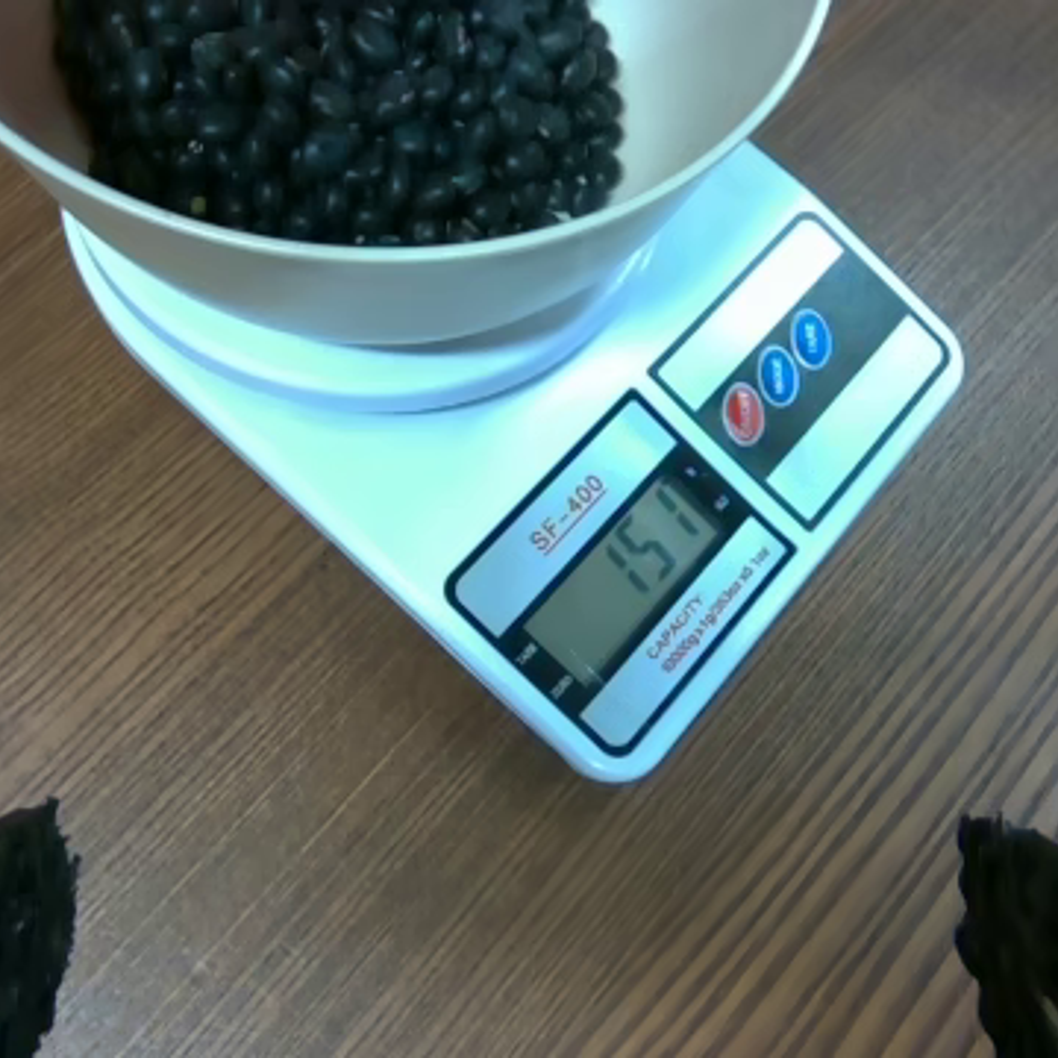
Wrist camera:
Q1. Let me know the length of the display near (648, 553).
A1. Approximately 5 cm.

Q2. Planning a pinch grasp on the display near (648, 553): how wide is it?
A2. 2 cm, roughly.

